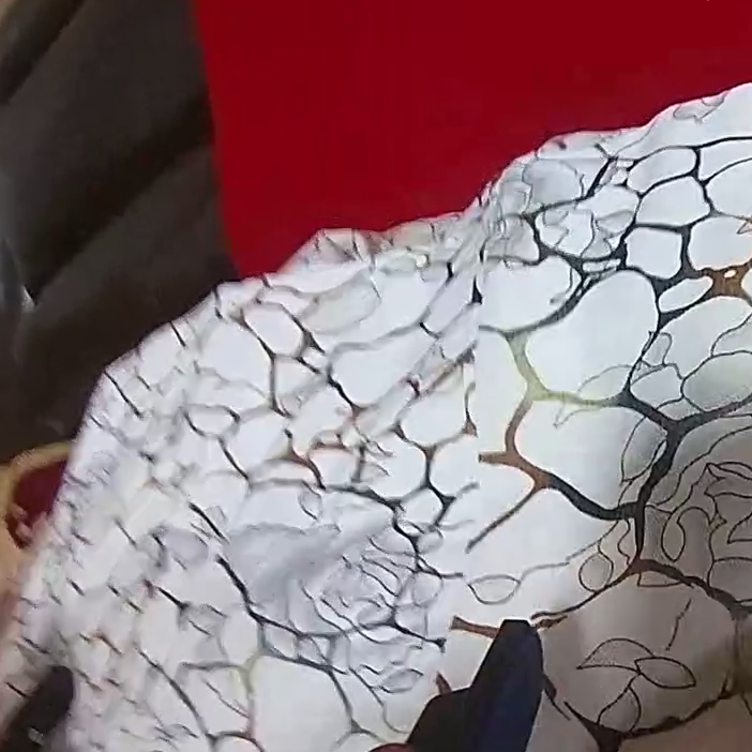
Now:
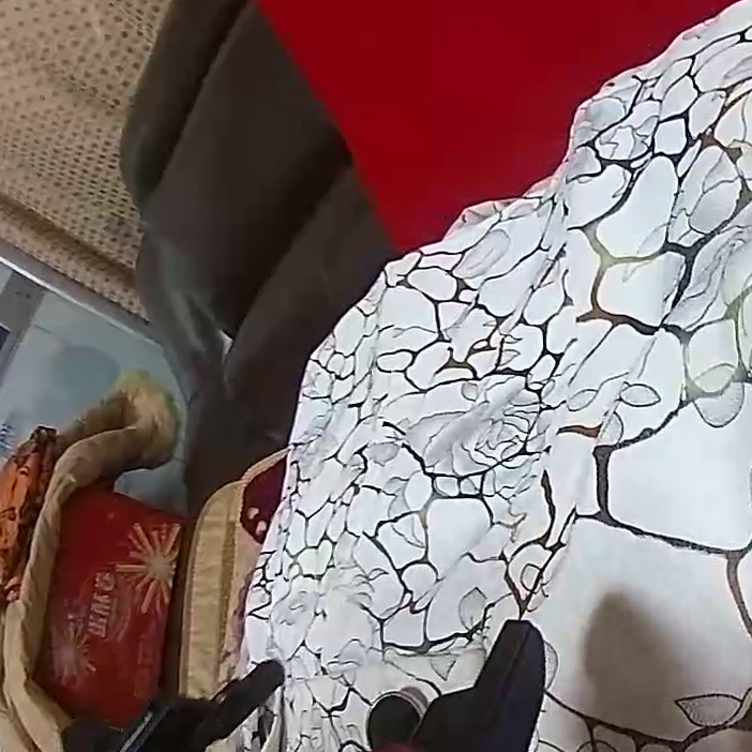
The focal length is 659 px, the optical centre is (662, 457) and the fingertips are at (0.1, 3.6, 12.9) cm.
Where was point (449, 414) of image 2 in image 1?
[282, 529]
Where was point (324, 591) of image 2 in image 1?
[104, 717]
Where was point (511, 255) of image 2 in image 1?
[378, 321]
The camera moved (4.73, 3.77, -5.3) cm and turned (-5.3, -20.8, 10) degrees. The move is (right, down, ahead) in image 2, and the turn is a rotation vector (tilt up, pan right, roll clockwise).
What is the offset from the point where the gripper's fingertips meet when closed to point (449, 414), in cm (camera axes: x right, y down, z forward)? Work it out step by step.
Match in image 1: (282, 529)
Lens distortion: too large to triangulate
Depth by eye ~ 27.8 cm
Right of the camera ~ -9.3 cm
Down from the camera ~ -1.9 cm
From the fingertips = (right, down, depth) - fingertips = (-9.3, -1.9, 27.8) - (0.1, 3.6, 12.9) = (-9.4, -5.5, 14.9) cm
Between the fingers? no
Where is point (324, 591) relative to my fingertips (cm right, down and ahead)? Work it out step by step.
Match in image 1: (104, 717)
Lens distortion: too large to triangulate
Depth by eye ~ 27.3 cm
Right of the camera ~ -15.7 cm
Down from the camera ~ 6.2 cm
From the fingertips = (right, down, depth) - fingertips = (-15.7, 6.2, 27.3) - (0.1, 3.6, 12.9) = (-15.8, 2.6, 14.4) cm
Between the fingers? no
